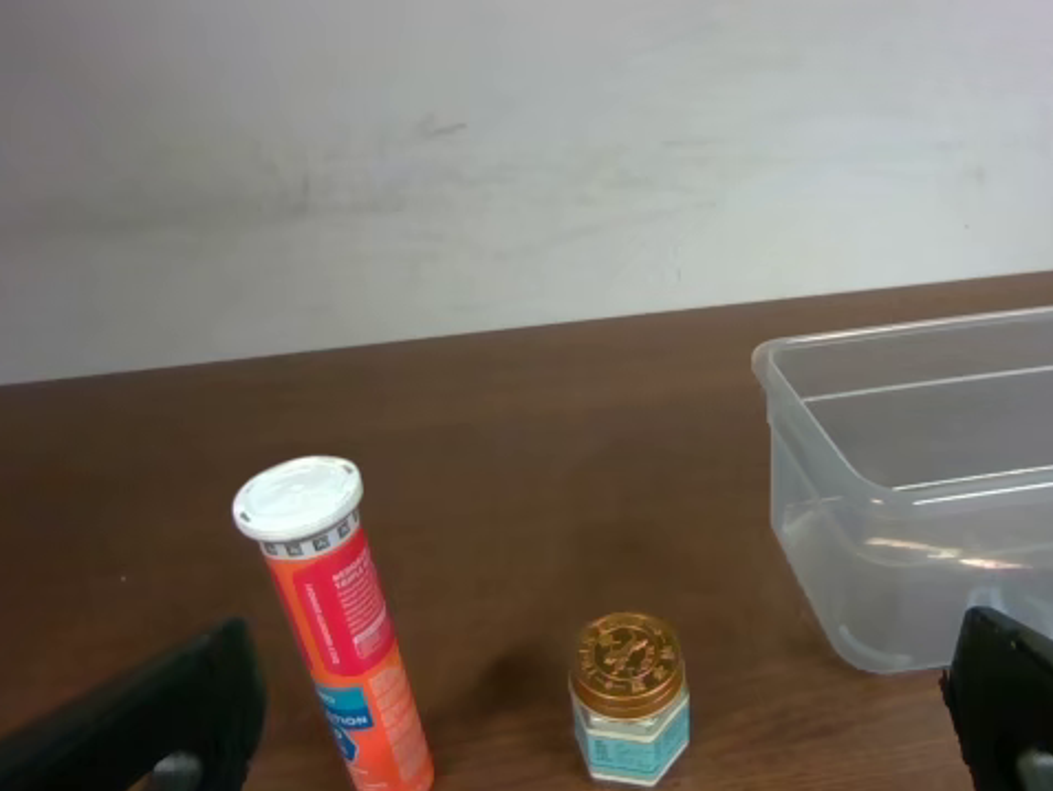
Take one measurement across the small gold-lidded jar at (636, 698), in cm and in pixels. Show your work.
Physical size ≈ 3.8 cm
Edge pixels: (574, 703), (686, 695)
Size in pixels = √((686 - 574)² + (703 - 695)²) = 112 px
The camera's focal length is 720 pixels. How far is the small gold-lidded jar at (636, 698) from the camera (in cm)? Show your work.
Depth = focal length · physical size / size in pixels = 720 · 3.8 / 112 = 24.4 cm
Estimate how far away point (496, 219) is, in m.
0.581
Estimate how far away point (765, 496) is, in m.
0.401
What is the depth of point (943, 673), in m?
0.293
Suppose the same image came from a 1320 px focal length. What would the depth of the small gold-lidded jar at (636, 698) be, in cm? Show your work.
Depth = focal length · physical size / size in pixels = 1320 · 3.8 / 112 = 44.8 cm
